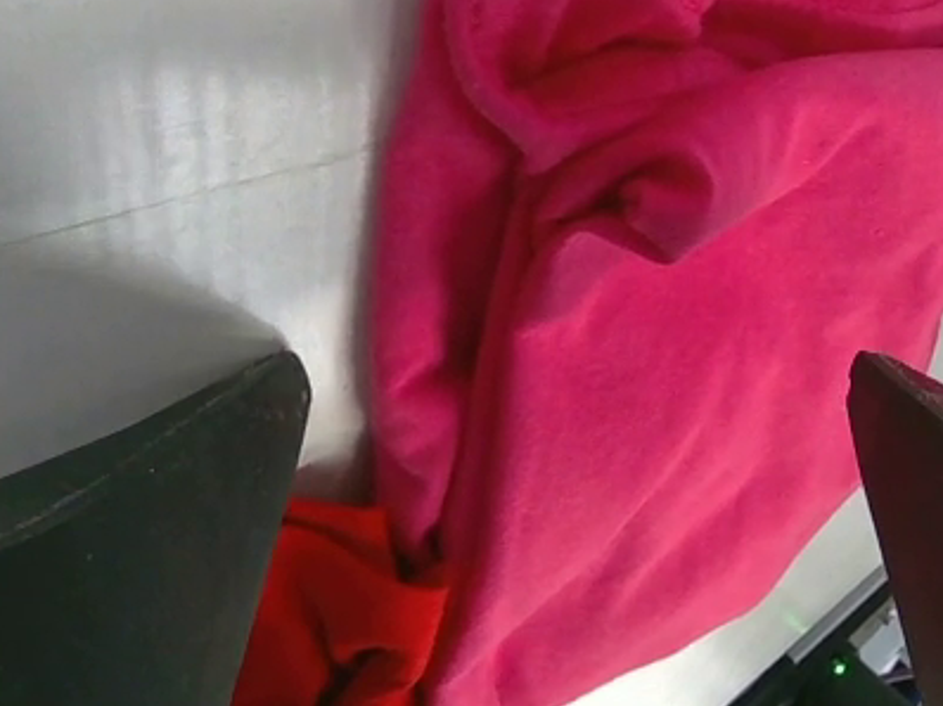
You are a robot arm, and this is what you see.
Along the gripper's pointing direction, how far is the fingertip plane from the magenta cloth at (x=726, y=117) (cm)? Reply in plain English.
About 2.7 centimeters.
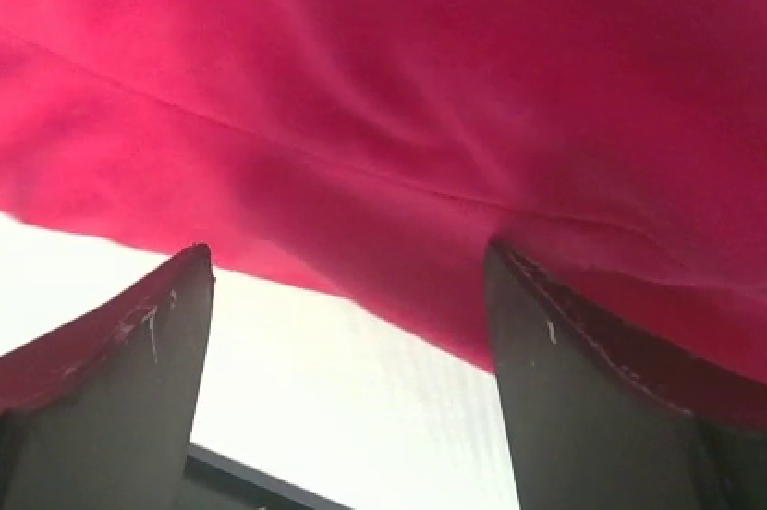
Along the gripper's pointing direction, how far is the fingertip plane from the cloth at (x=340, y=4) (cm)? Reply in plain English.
About 2.4 centimeters.
